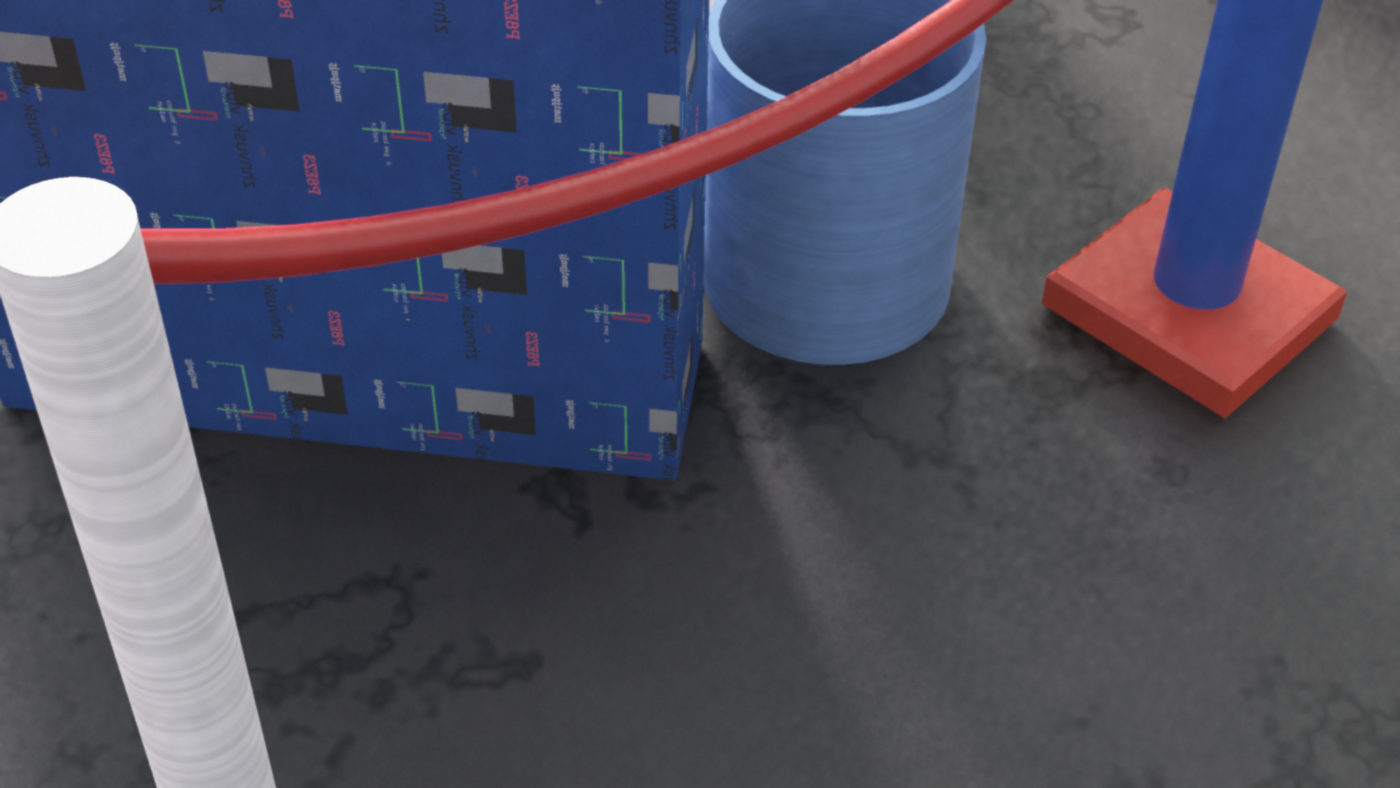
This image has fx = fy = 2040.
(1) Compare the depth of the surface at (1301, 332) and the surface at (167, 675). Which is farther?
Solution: surface at (1301, 332)
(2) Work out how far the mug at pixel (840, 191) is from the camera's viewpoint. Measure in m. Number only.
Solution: 0.555
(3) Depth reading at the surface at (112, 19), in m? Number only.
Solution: 0.479
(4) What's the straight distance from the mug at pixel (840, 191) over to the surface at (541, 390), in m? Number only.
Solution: 0.097
